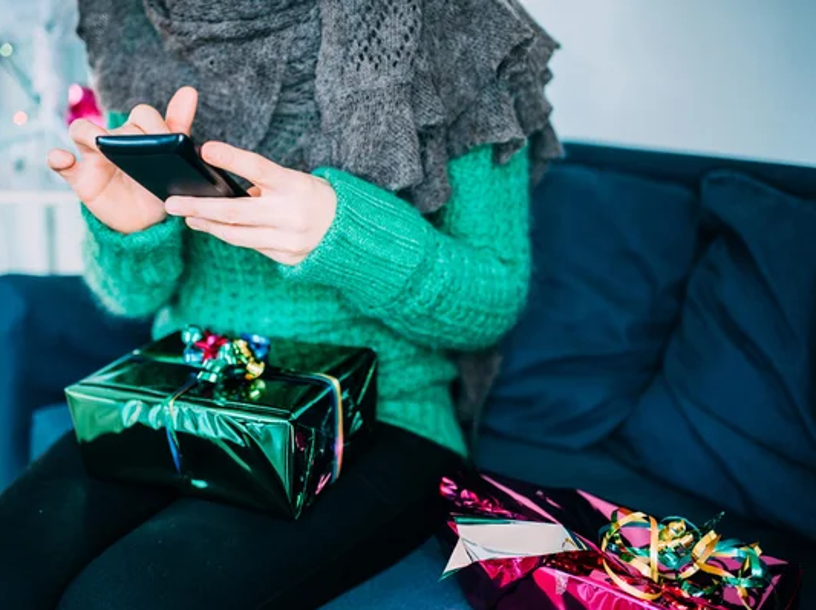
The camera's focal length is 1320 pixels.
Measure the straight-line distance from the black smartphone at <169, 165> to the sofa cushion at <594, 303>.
approx. 0.62 metres
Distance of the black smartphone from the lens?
approx. 1.12 metres
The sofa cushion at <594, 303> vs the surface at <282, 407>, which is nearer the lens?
the surface at <282, 407>
